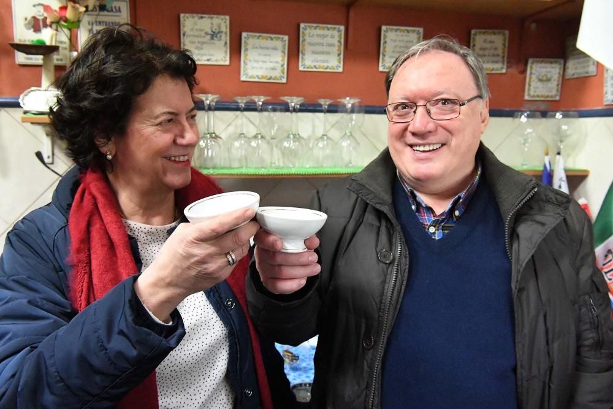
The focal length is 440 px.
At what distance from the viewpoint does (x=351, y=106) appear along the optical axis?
6.48ft

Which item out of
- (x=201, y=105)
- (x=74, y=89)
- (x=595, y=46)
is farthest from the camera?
(x=201, y=105)

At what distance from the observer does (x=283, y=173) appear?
5.87ft

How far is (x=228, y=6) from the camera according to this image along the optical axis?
1.93m

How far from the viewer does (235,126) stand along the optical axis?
1977mm

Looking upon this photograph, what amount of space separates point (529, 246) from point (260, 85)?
1391mm

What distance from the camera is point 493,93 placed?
7.52 feet

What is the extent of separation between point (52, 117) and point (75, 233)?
0.33 metres

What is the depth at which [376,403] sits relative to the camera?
1.02 m

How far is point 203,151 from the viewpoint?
1782mm

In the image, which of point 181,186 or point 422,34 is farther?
point 422,34

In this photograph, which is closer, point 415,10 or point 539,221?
point 539,221

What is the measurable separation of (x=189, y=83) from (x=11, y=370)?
2.51 feet

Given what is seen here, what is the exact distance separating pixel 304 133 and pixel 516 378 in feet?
4.51

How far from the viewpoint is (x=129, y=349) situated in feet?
2.47

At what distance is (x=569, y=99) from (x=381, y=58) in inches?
41.1

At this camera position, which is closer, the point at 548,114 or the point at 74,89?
the point at 74,89

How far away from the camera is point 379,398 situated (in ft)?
3.34

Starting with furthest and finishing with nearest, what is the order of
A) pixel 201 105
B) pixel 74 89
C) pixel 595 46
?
pixel 201 105
pixel 595 46
pixel 74 89

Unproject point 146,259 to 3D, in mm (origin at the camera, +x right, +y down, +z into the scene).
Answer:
(-401, 137, 1107)

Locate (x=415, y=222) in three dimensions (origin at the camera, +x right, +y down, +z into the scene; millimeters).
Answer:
(279, 47, 1125)

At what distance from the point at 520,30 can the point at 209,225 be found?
86.6 inches

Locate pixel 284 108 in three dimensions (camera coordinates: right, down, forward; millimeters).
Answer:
(-97, -426, 1965)
